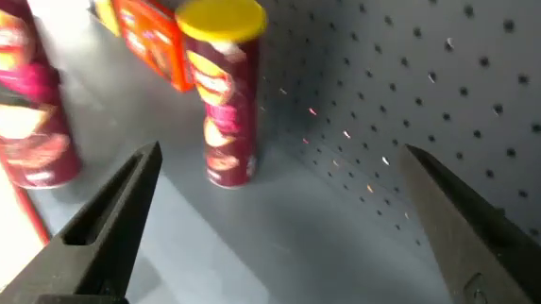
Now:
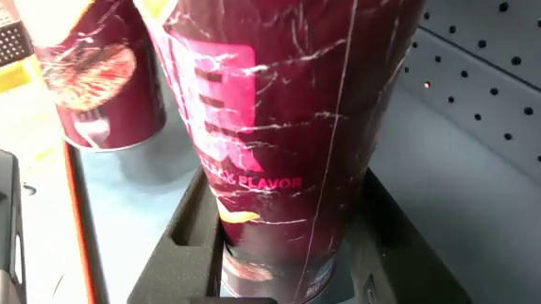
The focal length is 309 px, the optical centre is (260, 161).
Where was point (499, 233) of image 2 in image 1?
[284, 194]
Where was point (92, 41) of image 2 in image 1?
[42, 129]
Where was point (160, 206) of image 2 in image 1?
hidden
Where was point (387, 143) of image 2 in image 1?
hidden
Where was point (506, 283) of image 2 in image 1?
[284, 218]
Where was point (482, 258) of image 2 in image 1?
[275, 208]
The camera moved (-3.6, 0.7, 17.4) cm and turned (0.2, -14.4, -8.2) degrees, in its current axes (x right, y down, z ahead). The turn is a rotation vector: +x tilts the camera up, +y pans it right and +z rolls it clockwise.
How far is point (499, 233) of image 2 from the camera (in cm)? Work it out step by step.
Match in image 1: (284, 194)
Lens distortion: small
With the camera's turn undone = (284, 194) rotated by (-0.2, 14.4, 8.2) degrees = (360, 206)
Shift in x = 360 - 499 = -139 px
Pixels from centre = 360 - 260 = 100 px
Depth = (focal length * move right - pixels from centre * move ahead) / shift = (309 * (-3.6) - 100 * 17.4) / (-139) = (-1112.4 - 1740) / (-139) = -2852.4 / (-139) = 20.5 cm
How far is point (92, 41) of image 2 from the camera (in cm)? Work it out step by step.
Match in image 1: (42, 129)
Lens distortion: small
With the camera's turn undone = (42, 129) rotated by (-0.2, 14.4, 8.2) degrees = (148, 112)
Shift in y = 112 - 41 = 71 px
Pixels from centre = 112 - 161 = -49 px
Depth = (focal length * move down - pixels from centre * move ahead) / shift = (309 * 0.7 - (-49) * 17.4) / 71 = (216.3 - (-852.6)) / 71 = 1068.9 / 71 = 15.1 cm
